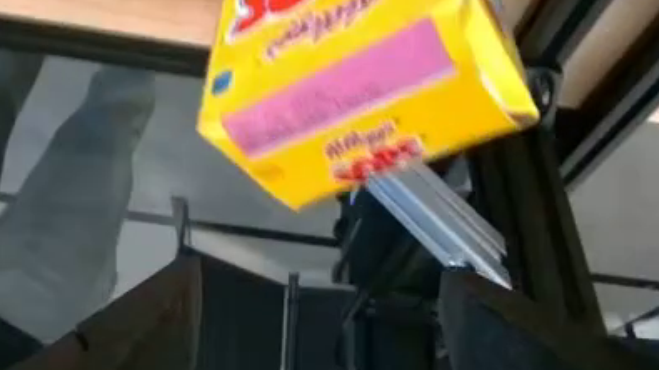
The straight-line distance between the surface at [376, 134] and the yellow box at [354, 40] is 2 cm.
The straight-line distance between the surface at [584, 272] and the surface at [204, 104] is 16 cm.
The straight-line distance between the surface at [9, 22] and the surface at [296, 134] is 20 cm.
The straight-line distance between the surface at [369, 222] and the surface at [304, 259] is 188 cm.
